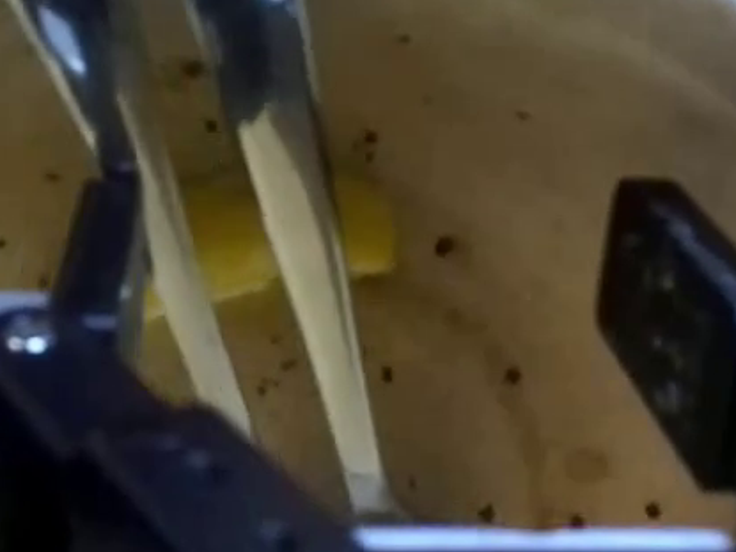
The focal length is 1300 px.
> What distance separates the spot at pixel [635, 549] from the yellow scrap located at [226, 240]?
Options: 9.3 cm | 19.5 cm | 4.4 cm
9.3 cm
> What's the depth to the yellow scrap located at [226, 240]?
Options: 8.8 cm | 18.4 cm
18.4 cm
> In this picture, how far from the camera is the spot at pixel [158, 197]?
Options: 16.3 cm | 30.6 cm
16.3 cm
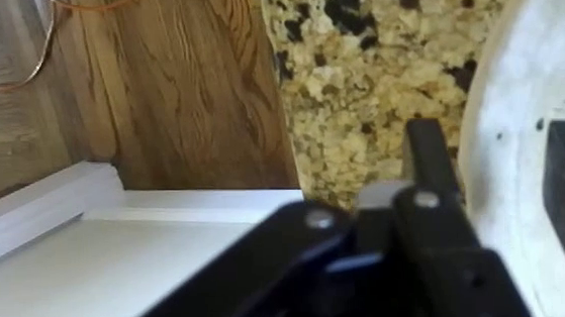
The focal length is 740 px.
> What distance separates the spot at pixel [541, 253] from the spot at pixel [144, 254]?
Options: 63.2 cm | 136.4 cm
136.4 cm
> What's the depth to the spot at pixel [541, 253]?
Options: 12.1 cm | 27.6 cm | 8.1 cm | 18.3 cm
18.3 cm
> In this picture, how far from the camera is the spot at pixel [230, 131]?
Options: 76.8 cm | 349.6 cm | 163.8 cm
163.8 cm
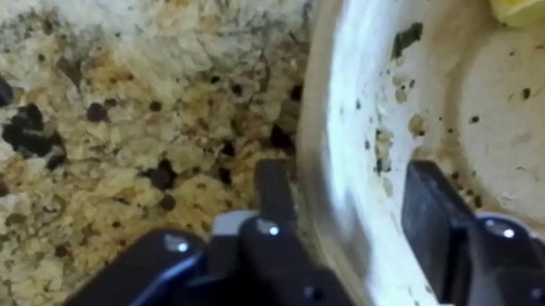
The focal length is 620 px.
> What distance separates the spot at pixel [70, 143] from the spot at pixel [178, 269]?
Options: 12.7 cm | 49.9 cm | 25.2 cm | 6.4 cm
12.7 cm
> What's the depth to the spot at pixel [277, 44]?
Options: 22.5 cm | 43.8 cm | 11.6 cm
22.5 cm
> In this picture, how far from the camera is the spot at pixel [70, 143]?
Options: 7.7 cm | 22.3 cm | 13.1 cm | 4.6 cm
22.3 cm
